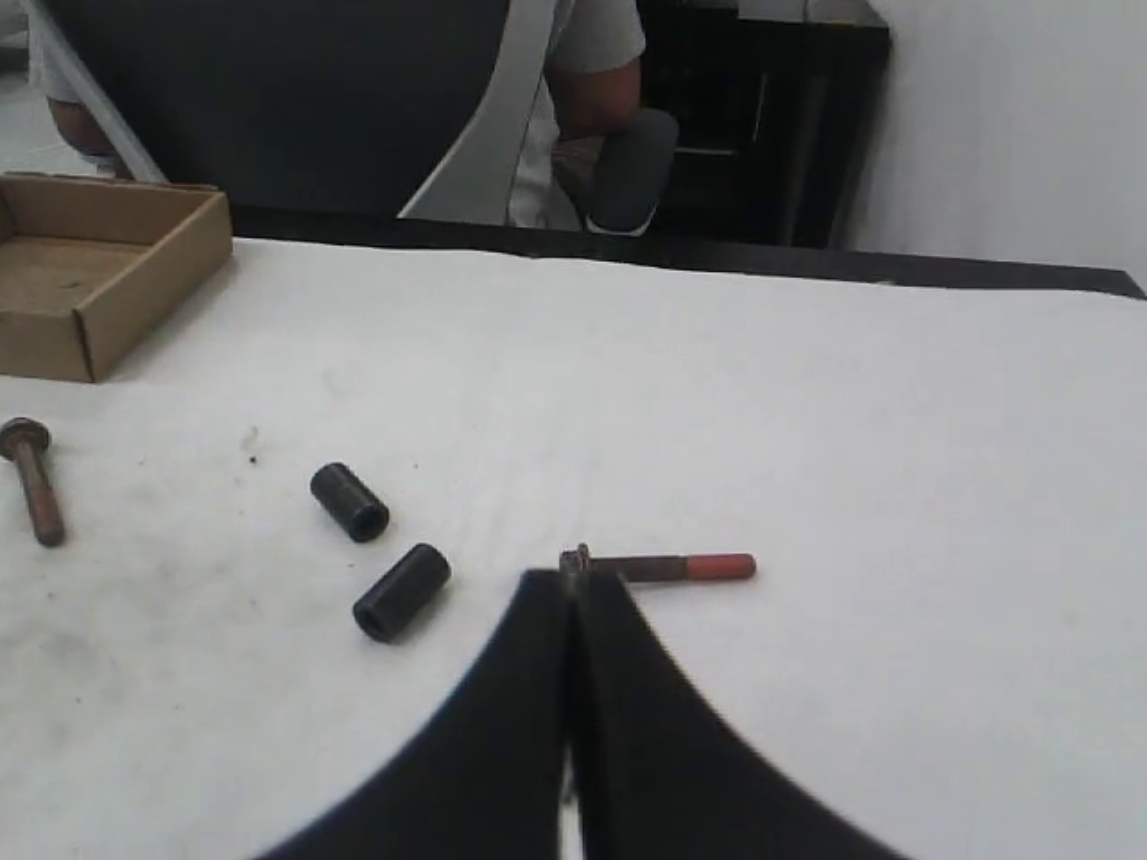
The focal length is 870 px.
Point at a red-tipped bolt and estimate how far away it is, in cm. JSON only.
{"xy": [653, 567], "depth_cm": 33.7}
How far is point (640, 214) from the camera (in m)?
0.972
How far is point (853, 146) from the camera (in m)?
1.342
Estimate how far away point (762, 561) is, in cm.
35.3
